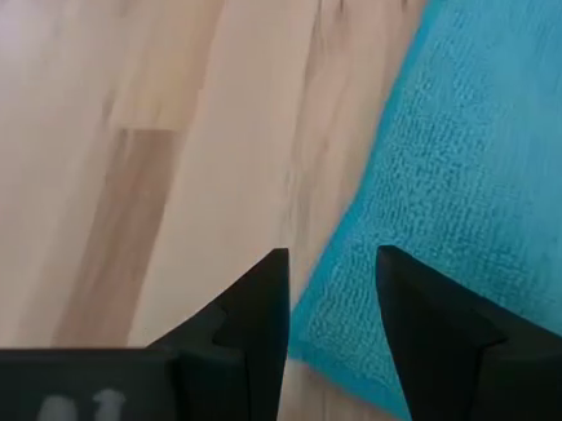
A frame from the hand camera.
Would a move to the left bring the gripper in line with the blue cloth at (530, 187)?
[a] No
[b] Yes
Answer: a
Distance from the jaw tips to the blue cloth along the approach axis?
[a] 0.136 m
[b] 0.063 m
[c] 0.029 m
[d] 0.291 m
Answer: c
up or down, end-effector frame, gripper line to the blue cloth, how far
Answer: 0.011 m up
